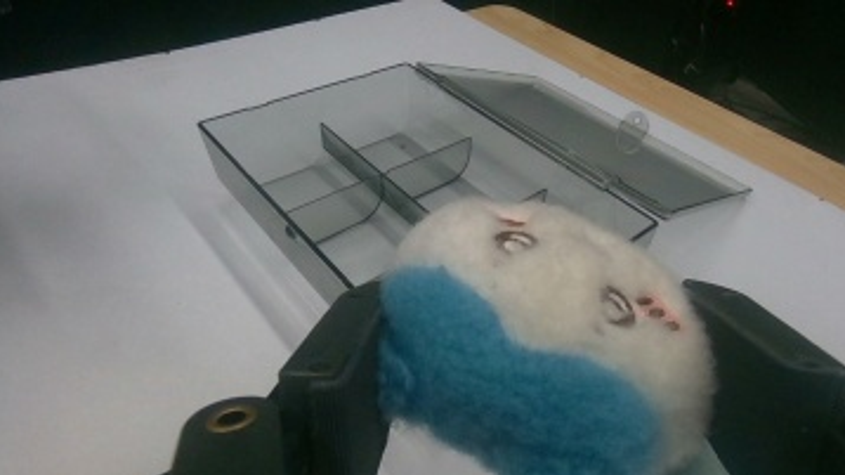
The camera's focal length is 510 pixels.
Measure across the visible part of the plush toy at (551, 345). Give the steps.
Actual span ~ 3.9 cm
Endpoints: (467, 449), (633, 246)
Span in the image = sqrt((633 - 467)**2 + (449 - 246)**2) = 262 px
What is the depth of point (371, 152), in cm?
31.7
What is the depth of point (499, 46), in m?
0.453
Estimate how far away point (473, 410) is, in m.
0.065
